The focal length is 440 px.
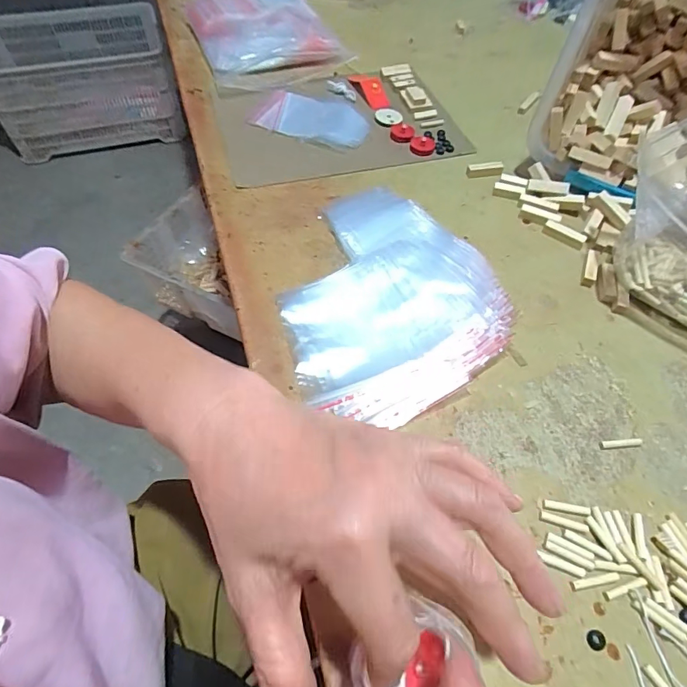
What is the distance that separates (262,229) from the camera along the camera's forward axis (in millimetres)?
440

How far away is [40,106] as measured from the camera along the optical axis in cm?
154.8

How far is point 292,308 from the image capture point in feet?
1.251

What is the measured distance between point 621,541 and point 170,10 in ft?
2.909

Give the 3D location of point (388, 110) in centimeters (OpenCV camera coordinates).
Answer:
(5.7, -29.8, 56.3)

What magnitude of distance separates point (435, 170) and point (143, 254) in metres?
0.781

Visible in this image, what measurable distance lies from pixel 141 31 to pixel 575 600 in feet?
6.735

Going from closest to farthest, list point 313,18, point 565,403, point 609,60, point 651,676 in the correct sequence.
1. point 651,676
2. point 565,403
3. point 609,60
4. point 313,18

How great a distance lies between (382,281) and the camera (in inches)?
15.35

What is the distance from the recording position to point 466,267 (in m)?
0.398

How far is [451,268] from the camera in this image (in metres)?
0.398

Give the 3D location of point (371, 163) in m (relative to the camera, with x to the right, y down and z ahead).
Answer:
(0.033, -0.209, 0.511)

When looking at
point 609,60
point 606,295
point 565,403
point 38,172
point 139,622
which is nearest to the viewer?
point 139,622

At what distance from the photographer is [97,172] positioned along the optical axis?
1.666 meters

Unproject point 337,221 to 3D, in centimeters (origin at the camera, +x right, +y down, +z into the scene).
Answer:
(-0.6, -12.1, 43.9)

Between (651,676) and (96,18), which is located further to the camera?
(96,18)

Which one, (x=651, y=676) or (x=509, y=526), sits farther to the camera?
(x=651, y=676)

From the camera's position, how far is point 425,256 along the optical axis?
1.344 feet

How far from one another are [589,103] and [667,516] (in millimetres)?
395

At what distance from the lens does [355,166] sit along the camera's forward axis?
0.507 meters

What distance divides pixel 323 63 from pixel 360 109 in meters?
0.116

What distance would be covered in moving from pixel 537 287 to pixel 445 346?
5.15 inches
